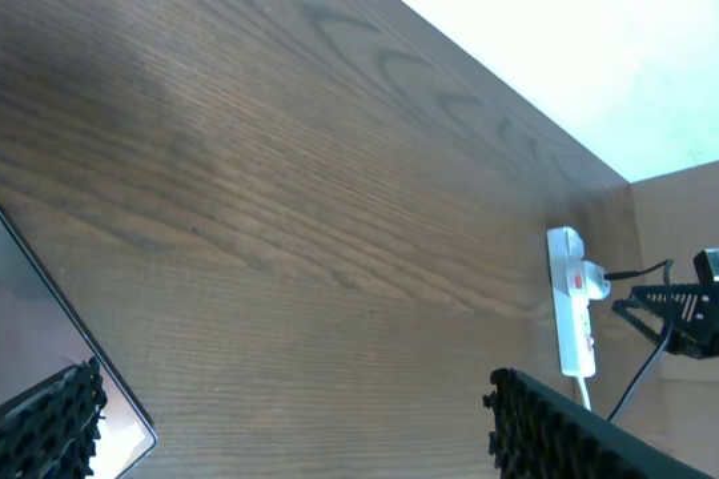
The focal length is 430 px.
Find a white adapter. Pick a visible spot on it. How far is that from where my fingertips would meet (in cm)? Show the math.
Where the fingertips would meet: at (302, 393), depth ≈ 9.5 cm
White adapter: at (579, 284), depth ≈ 57.6 cm
Ahead = object depth − fingertip depth = 57.6 − 9.5 = 48.1 cm
Right of the fingertips ≈ 36.7 cm
Down from the fingertips ≈ 2.5 cm
Total distance = √(ahead² + right² + down²) = √(48.1² + 36.7² + 2.5²) = 60.6 cm
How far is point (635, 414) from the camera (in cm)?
72.6
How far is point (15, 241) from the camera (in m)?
0.213
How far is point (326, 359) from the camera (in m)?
0.337
